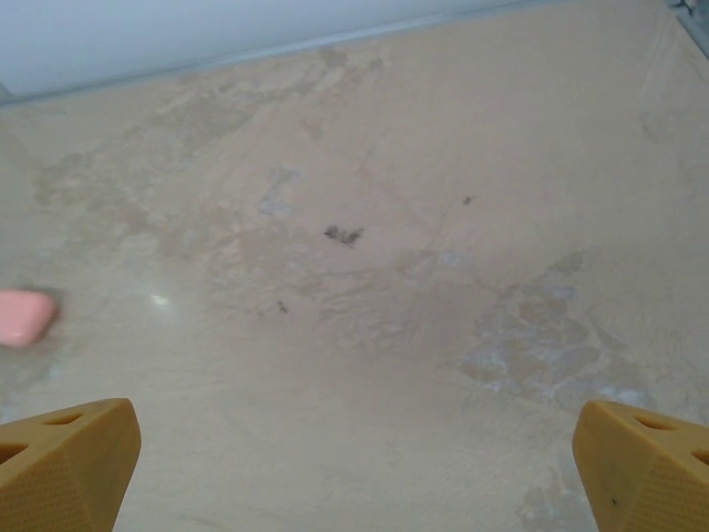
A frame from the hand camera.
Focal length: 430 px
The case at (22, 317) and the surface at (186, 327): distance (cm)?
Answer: around 13.5cm
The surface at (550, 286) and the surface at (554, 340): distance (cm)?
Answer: around 3.9cm
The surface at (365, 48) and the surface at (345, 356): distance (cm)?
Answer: around 35.4cm
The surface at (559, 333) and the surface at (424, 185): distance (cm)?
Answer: around 15.5cm
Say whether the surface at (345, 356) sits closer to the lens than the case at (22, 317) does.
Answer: yes
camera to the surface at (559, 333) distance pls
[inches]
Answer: around 10.8in
